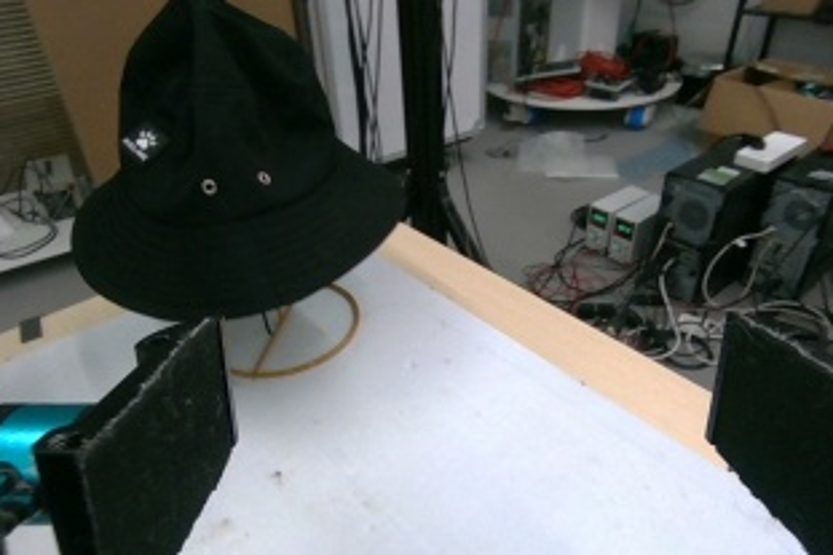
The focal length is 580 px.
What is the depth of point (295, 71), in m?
0.43
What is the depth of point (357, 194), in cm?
46.0
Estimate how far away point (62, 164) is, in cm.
220.4
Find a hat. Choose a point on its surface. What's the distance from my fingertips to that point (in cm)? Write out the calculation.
Where the fingertips would meet: at (456, 354), depth ≈ 11.2 cm
Hat: at (242, 207), depth ≈ 38.7 cm
Forward = object depth - fingertip depth = 38.7 - 11.2 = 27.5 cm
Right of the fingertips ≈ -12.0 cm
Down from the fingertips ≈ -8.2 cm
Total distance = √(forward² + right² + down²) = √(27.5² + (-12.0)² + (-8.2)²) = 31.1 cm
